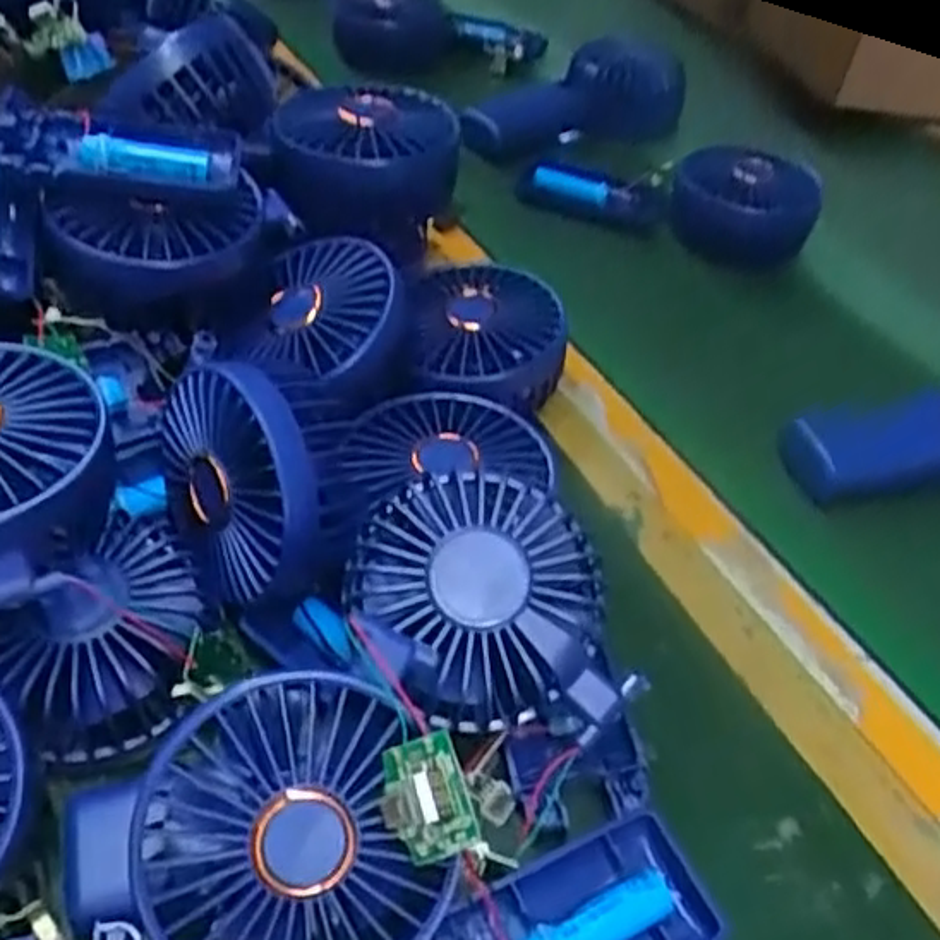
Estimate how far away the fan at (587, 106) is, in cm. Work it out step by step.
Endpoints: (459, 116), (685, 80)
Real size ≈ 15.9 cm
Apparent size = √((685 - 459)² + (116 - 80)²) = 229 px
Focal length ≈ 990 px
Distance = focal length × real size / apparent size = 990 × 15.9 / 229 = 68.7 cm
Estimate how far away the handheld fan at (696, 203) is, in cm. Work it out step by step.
Endpoints: (536, 161), (806, 241)
Real size ≈ 17.5 cm
Apparent size = √((806 - 536)² + (241 - 161)²) = 282 px
Distance = focal length × real size / apparent size = 990 × 17.5 / 282 = 61.4 cm
